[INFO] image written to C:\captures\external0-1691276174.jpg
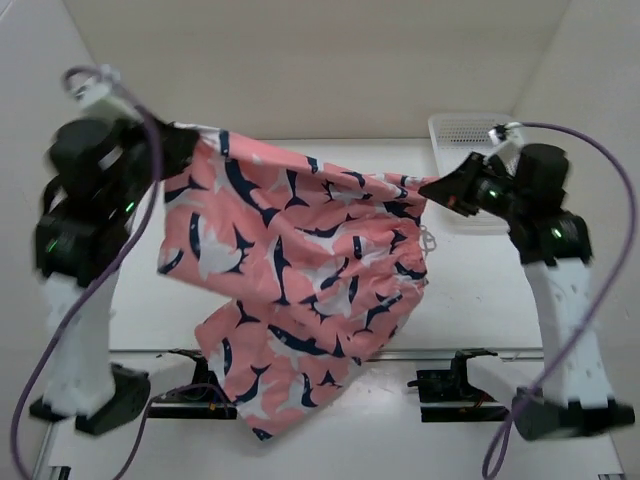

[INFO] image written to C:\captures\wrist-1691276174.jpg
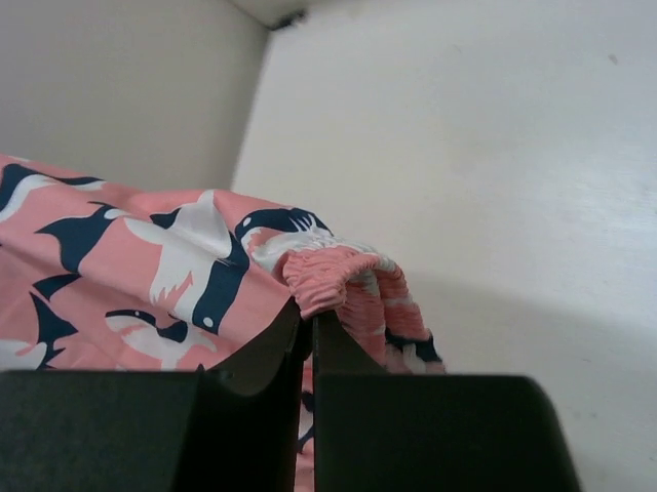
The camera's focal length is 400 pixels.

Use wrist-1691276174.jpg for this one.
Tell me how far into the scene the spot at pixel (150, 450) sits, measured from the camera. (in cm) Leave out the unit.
3.0

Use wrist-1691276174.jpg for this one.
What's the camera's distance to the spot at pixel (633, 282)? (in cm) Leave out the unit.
38.1

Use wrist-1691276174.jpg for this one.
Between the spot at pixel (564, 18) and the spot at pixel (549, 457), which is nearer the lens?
spot at pixel (549, 457)

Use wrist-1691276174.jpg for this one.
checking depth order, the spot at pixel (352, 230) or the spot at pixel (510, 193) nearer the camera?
spot at pixel (510, 193)

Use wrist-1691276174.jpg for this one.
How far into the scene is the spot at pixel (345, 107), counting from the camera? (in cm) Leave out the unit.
69.5

